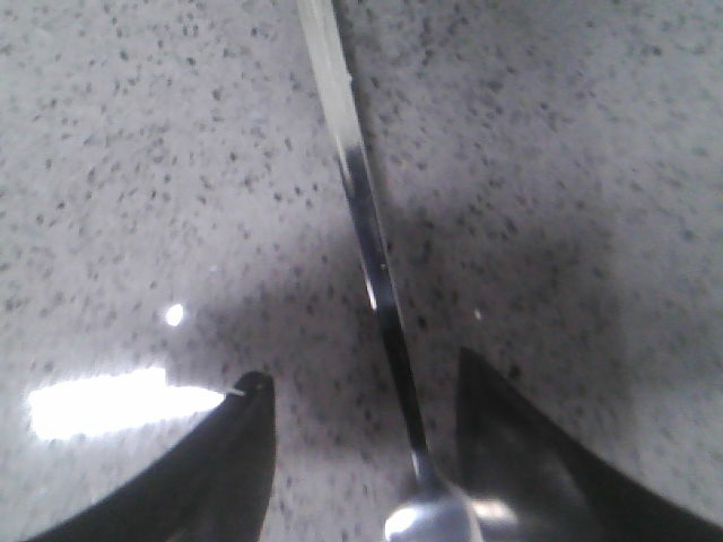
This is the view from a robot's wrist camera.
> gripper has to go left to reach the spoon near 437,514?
No.
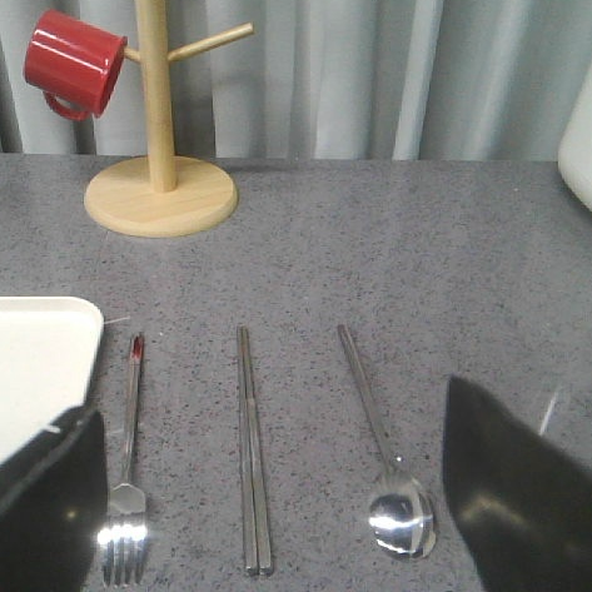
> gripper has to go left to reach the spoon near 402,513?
No.
